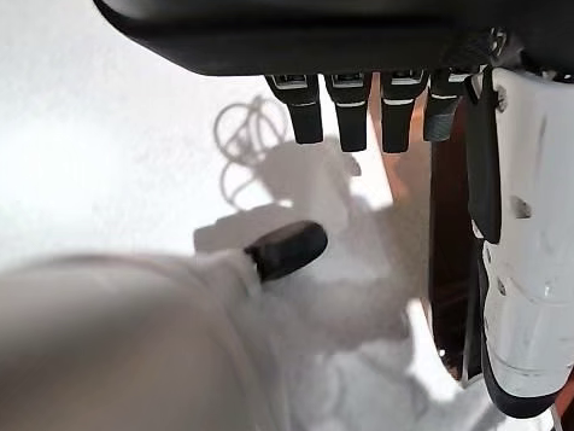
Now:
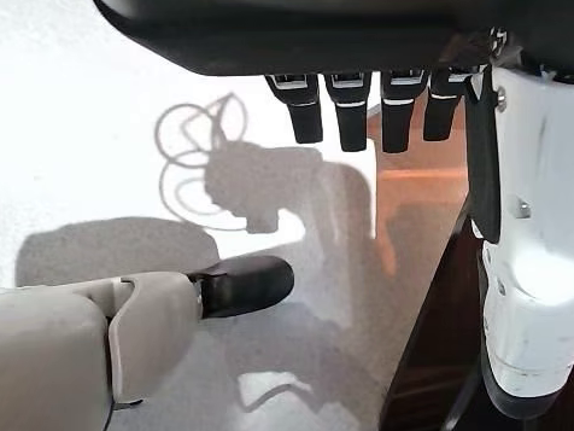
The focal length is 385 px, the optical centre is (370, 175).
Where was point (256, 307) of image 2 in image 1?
[300, 264]
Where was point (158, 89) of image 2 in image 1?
[166, 107]
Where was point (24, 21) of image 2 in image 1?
[39, 82]
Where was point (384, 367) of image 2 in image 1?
[424, 288]
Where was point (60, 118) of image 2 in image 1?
[97, 155]
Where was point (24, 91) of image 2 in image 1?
[61, 140]
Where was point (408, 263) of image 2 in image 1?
[423, 197]
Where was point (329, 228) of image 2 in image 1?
[346, 185]
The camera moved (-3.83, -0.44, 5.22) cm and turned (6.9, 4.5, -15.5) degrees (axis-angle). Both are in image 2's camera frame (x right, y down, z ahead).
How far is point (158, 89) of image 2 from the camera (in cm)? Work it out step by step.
Match in image 1: (166, 107)
Lens distortion: small
Corrected for the turn = (166, 107) rotated by (-6.9, -4.5, 15.5) degrees = (151, 95)
Disparity in x = 151 - 158 = -7 px, too small to triangulate
Estimated depth ≈ 47.6 cm
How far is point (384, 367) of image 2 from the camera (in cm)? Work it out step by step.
Match in image 1: (424, 288)
Lens distortion: small
Corrected for the turn = (424, 288) rotated by (-6.9, -4.5, 15.5) degrees = (356, 346)
Disparity in x = 356 - 384 = -28 px
Pixels from centre = 356 - 370 = -14 px
Depth = (focal length * move right - pixels from centre * move ahead) / disparity = (385 * (-3.83) - (-14) * 5.22) / (-28) = (-1474.55 - (-73.08)) / (-28) = -1401.47 / (-28) = 50.1 cm
